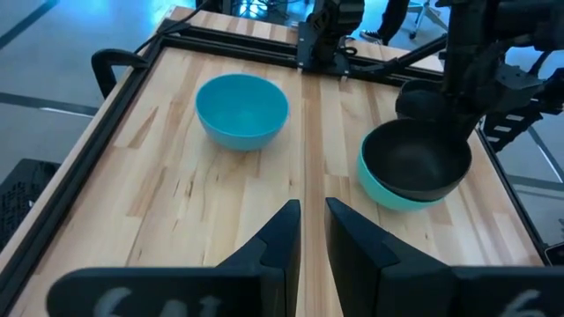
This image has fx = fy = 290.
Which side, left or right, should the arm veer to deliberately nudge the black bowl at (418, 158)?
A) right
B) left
A
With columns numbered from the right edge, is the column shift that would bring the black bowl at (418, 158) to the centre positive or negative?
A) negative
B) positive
B
